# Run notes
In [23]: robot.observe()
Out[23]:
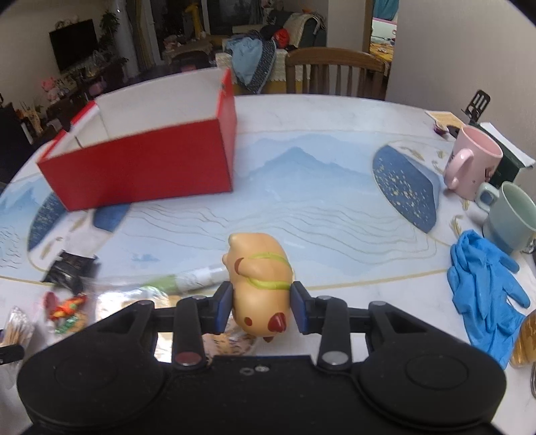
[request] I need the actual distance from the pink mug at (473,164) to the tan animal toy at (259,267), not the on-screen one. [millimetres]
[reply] 330
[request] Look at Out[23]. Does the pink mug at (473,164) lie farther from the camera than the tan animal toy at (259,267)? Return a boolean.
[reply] true
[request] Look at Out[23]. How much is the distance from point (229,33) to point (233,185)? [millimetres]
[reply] 4584
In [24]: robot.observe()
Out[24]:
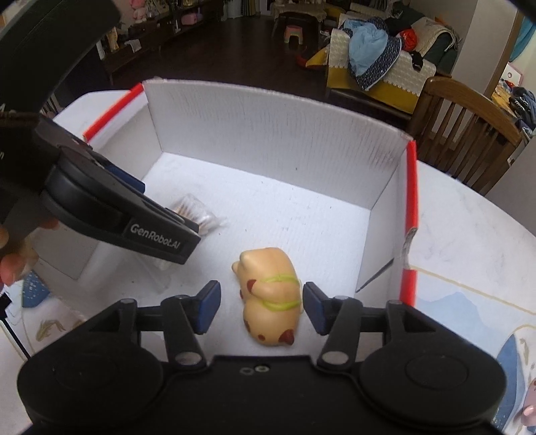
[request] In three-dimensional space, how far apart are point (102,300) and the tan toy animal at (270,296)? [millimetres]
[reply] 168
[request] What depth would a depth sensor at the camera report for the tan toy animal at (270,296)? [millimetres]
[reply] 165
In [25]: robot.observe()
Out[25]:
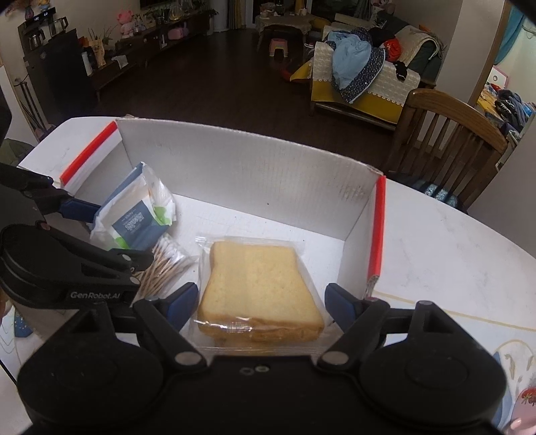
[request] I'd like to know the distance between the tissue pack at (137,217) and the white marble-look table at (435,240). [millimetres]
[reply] 357
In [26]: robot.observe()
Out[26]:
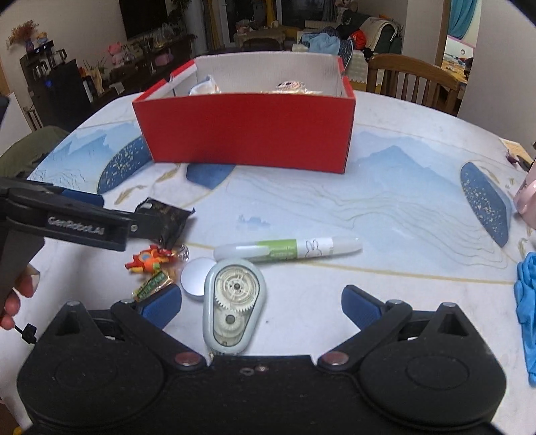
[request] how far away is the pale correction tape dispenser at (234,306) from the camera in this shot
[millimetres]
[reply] 187
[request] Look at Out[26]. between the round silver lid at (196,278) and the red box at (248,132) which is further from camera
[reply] red box
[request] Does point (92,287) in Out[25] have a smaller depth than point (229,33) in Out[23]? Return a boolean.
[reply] true
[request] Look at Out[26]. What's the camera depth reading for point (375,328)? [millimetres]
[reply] 70
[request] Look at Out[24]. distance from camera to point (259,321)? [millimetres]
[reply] 163
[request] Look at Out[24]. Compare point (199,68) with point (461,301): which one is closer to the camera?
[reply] point (461,301)
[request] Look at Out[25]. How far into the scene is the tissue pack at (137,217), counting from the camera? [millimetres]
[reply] 214
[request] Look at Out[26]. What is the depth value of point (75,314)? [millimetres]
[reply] 67
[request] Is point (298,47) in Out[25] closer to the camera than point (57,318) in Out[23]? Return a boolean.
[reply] false
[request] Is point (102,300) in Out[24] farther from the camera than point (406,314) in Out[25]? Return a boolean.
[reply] true
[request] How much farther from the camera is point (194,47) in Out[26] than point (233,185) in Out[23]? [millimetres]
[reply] 3158
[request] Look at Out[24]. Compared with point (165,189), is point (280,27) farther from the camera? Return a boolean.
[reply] true
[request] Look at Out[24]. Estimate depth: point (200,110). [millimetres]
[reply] 231
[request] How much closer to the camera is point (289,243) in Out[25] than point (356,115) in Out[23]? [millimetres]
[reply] 181
